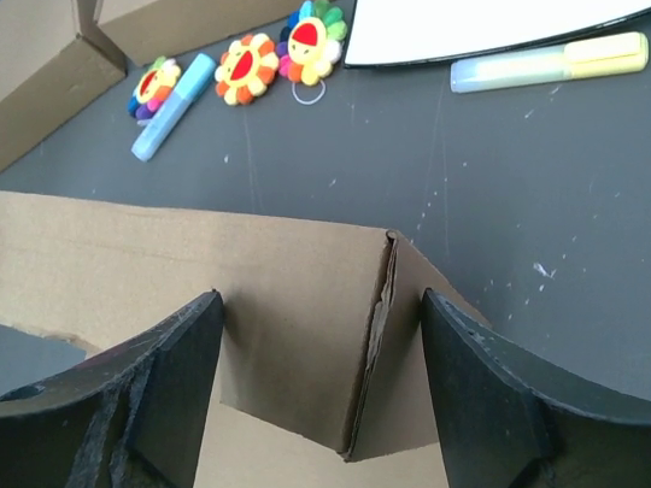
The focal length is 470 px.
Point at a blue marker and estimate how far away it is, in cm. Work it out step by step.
Location: (197, 77)
Edge pixels: (137, 157), (210, 59)
Span in the image = √((210 − 137)² + (157 − 59)²) = 122 px
Real span ≈ 11.7 cm
Distance = focal length × real span ÷ span in the image = 470 × 11.7 ÷ 122 = 45.1 cm
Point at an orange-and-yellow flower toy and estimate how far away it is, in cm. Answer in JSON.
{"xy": [309, 48], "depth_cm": 38.8}
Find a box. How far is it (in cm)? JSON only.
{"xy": [175, 3], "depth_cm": 43.1}
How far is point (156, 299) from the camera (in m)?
0.162
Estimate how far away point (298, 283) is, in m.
0.137
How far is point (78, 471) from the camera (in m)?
0.063
